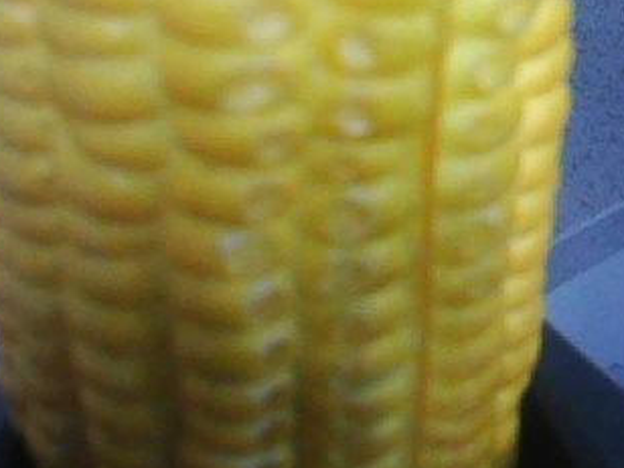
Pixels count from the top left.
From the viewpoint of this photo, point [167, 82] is 68mm away.
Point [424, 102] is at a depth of 72mm.
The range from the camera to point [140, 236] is 74mm.
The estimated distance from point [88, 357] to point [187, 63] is 27mm.
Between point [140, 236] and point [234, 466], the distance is 21mm.
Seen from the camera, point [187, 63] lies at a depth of 67mm.
